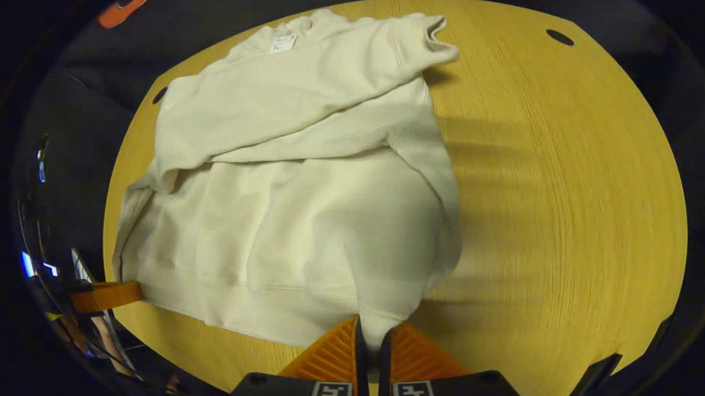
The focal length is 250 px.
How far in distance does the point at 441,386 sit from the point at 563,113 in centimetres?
29.8

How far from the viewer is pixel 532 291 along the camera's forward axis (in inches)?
5.72

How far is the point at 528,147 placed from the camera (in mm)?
179

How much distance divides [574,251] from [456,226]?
0.400 feet

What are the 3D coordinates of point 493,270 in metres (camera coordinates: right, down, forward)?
(0.110, 0.064, 0.161)

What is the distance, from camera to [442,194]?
17.6cm

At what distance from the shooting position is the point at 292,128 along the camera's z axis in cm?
21.5

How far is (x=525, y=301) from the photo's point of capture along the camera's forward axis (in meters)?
0.145

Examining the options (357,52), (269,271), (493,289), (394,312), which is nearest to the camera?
(394,312)

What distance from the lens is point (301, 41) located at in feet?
0.928

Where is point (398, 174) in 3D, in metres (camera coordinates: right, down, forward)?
(0.036, -0.021, 0.185)

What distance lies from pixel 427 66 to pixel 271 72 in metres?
0.185

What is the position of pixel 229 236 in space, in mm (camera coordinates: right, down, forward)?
(-116, 40, 206)

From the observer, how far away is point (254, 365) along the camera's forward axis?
0.181 m

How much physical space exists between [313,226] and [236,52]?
1.289 ft

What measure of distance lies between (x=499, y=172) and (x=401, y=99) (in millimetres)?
114

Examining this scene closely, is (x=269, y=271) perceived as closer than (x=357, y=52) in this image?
Yes

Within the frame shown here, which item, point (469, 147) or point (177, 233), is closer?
point (469, 147)

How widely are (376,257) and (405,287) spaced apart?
0.099 feet

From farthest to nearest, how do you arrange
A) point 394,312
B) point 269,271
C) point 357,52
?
point 357,52 > point 269,271 > point 394,312

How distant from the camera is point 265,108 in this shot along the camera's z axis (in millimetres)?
228

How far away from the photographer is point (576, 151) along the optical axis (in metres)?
0.163

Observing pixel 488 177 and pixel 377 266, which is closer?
pixel 377 266
